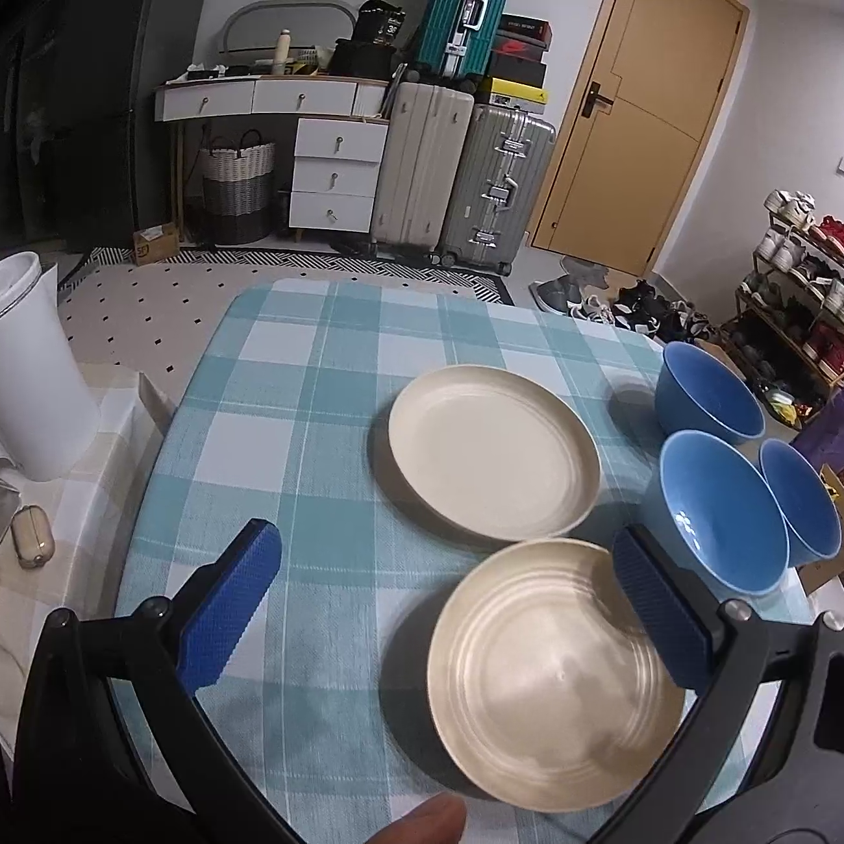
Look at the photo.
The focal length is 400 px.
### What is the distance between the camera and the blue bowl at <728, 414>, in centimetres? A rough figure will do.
43cm

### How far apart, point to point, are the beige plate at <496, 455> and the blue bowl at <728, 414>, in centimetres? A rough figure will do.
34cm

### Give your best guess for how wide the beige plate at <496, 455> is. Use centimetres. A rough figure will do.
19cm

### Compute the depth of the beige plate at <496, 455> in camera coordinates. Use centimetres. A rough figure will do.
35cm

